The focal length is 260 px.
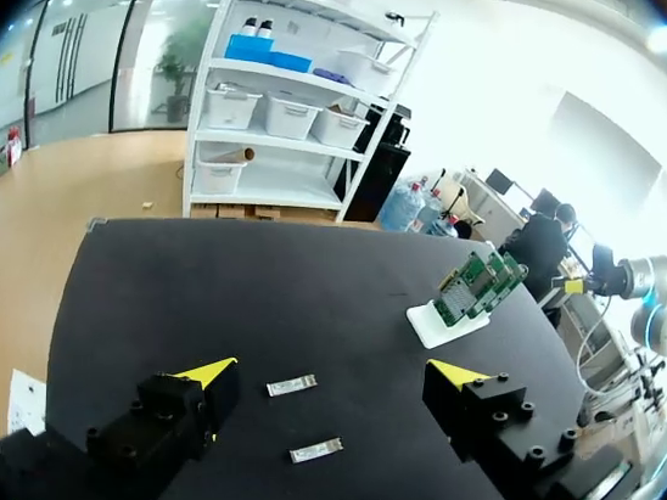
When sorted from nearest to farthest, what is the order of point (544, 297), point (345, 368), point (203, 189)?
point (345, 368)
point (203, 189)
point (544, 297)

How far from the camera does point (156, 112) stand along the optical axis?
2.237 metres

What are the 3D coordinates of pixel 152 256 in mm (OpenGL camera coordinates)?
(-258, -4, -300)

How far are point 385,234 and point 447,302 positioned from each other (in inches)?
9.83

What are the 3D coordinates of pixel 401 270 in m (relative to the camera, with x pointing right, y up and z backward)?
(0.136, -0.040, -0.501)

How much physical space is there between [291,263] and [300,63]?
1242mm

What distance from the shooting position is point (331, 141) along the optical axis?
151.5 cm

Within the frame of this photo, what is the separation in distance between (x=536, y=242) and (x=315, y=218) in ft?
5.663

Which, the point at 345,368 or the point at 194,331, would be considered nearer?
the point at 194,331

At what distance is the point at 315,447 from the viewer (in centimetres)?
20.3

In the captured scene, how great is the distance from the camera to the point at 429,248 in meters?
0.624

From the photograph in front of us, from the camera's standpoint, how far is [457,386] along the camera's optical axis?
6.9 cm

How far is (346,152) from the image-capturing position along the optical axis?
1.569 meters

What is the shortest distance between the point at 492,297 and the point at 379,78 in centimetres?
149.3

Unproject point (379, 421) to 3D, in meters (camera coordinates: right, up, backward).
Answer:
(0.056, -0.203, -0.253)

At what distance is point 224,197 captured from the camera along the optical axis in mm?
1429

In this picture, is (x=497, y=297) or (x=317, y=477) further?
(x=497, y=297)

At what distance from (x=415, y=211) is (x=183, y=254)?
1982 millimetres

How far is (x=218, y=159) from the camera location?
4.332 ft

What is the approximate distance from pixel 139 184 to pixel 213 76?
3.096 feet

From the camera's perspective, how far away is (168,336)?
23.5 centimetres

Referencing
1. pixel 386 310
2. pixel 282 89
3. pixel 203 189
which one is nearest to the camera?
pixel 386 310

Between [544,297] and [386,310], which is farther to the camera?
[544,297]
